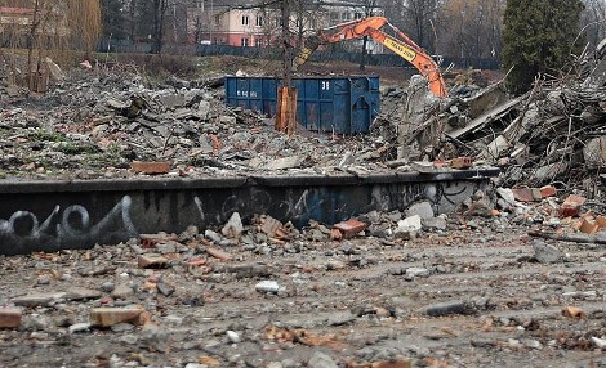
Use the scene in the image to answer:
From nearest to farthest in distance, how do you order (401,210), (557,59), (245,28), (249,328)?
(249,328), (401,210), (557,59), (245,28)

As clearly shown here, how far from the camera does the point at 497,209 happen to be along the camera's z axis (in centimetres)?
972

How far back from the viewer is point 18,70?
31022 millimetres

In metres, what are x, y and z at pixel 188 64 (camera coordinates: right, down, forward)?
(-6.41, -6.74, 47.14)

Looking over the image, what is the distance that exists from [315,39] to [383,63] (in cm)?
3414

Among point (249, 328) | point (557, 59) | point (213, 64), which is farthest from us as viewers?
point (213, 64)

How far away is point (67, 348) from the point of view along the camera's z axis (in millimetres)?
4452

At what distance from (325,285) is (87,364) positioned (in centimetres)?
236

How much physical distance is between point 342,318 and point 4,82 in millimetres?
26065

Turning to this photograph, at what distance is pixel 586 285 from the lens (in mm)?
6226

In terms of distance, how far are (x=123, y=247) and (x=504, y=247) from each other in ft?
11.5

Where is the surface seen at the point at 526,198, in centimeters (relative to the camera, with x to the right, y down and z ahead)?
(284, 19, 1044)

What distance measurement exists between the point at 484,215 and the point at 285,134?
1211cm

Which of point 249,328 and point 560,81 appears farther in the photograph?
point 560,81

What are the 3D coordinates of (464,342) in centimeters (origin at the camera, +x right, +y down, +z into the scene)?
(90, 88, 462)

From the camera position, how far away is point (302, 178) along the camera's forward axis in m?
8.24

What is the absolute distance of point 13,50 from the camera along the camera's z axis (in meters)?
31.7

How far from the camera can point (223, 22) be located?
241 ft

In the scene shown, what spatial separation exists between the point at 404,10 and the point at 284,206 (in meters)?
65.9

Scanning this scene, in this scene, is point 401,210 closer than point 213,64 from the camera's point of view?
Yes

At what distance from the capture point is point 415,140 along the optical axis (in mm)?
16170

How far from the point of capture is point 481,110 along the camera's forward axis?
16879 mm

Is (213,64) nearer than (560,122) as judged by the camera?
No
